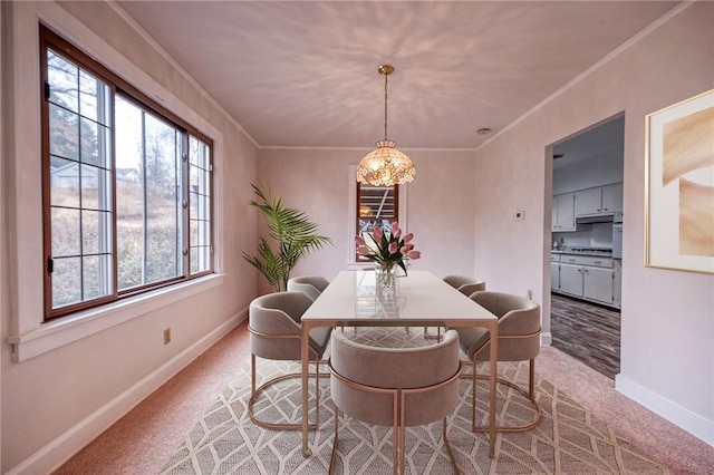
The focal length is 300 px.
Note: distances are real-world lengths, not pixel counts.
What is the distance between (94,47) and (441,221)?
443cm

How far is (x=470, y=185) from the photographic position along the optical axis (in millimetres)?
4922

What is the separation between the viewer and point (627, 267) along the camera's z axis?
2.21 meters

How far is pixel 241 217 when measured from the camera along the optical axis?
4.00m

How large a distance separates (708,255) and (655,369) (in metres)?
0.85

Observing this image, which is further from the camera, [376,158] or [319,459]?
[376,158]

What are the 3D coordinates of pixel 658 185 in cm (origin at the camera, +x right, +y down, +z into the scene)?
(201, -34, 196)

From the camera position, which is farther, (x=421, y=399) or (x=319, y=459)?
(x=319, y=459)

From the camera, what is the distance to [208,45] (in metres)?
2.20

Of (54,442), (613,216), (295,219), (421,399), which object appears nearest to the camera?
(421,399)

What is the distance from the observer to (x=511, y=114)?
137 inches

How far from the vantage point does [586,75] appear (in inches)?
101

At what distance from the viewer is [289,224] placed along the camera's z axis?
13.1 feet

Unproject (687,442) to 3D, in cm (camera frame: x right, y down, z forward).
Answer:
(192, 119, 172)

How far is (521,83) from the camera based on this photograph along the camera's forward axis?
2756 mm

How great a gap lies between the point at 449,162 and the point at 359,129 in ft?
5.81

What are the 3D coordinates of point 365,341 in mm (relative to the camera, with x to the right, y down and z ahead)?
(87, 1080, 3059)

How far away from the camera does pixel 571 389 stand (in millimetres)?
2287

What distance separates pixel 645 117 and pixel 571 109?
2.68 ft

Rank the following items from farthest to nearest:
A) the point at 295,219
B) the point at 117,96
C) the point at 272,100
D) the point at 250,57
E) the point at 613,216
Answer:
the point at 613,216 → the point at 295,219 → the point at 272,100 → the point at 250,57 → the point at 117,96

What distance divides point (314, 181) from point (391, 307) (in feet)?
11.4

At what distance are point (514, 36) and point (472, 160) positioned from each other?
116 inches

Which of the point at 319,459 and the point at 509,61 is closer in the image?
the point at 319,459
